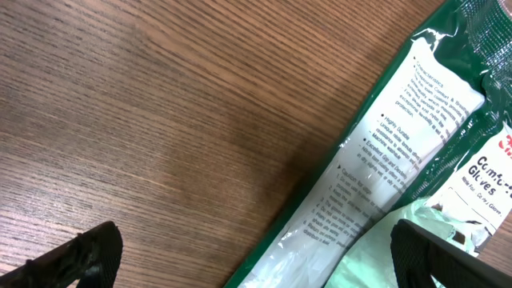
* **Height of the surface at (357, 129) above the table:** 0.0 inches.
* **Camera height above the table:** 5.2 inches.
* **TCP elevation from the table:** 1.8 inches.
